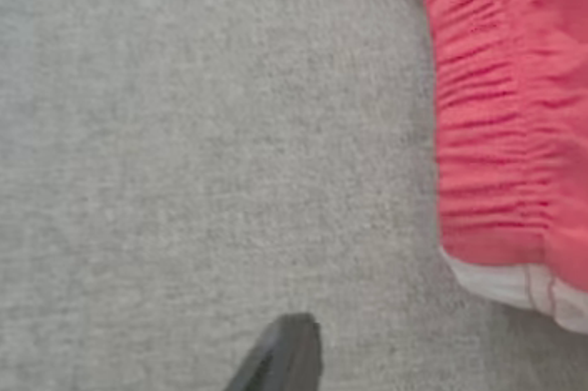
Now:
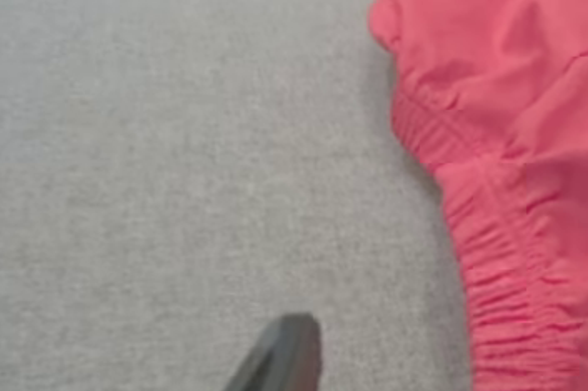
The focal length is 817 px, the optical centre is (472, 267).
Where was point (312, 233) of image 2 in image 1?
[279, 45]
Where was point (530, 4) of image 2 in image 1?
out of view
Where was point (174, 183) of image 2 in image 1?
out of view
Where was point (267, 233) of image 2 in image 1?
[226, 45]
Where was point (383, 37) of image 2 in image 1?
out of view
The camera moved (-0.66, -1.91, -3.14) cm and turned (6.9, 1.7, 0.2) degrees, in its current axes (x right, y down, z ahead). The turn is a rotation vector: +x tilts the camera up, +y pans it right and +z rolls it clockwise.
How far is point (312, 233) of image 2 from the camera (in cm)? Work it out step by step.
In image 1: (279, 45)
Lens distortion: small
With the camera's turn undone = (279, 45) rotated by (-6.9, -1.7, -0.2) degrees = (258, 147)
Parallax in y = 147 − 233 = -86 px
Pixels from centre = 147 − 267 = -120 px
Depth = (focal length × move down − pixels from centre × move ahead) ÷ parallax = (817 × (-1.91) − (-120) × (-3.14)) ÷ (-86) = (-1560.47 − 376.8) ÷ (-86) = -1937.27 ÷ (-86) = 22.5 cm
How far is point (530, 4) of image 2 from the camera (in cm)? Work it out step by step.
In image 1: out of view, so can't triangulate
Depth by eye ≈ 24.8 cm
